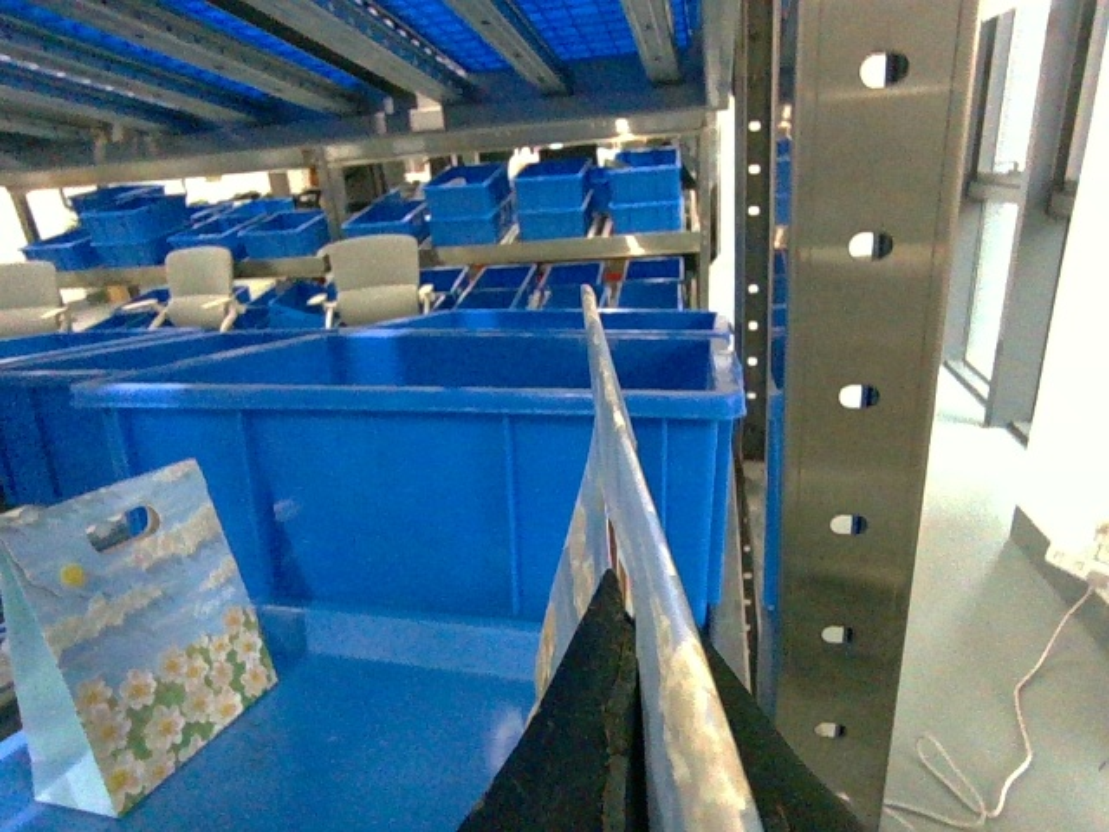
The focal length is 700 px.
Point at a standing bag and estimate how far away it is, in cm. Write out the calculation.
Pixel: (130, 633)
Opposite edges: (85, 495), (167, 776)
Span in pixels = sqrt((167 - 85)**2 + (776 - 495)**2) = 293 px
True span ~ 15.6 cm
Depth = focal length * true span / span in pixels = 700 * 15.6 / 293 = 37.3 cm
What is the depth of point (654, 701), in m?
0.074
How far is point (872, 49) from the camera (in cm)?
20.3
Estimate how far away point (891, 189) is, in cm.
21.3
